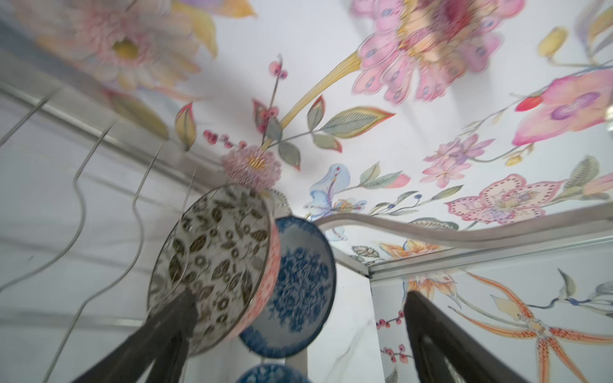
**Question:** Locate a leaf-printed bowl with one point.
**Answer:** (219, 259)

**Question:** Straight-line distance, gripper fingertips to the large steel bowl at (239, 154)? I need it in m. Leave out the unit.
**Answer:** Not visible.

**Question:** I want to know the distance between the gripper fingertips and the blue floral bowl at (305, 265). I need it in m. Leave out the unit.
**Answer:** 0.154

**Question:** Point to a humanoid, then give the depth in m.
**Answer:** Not in frame.

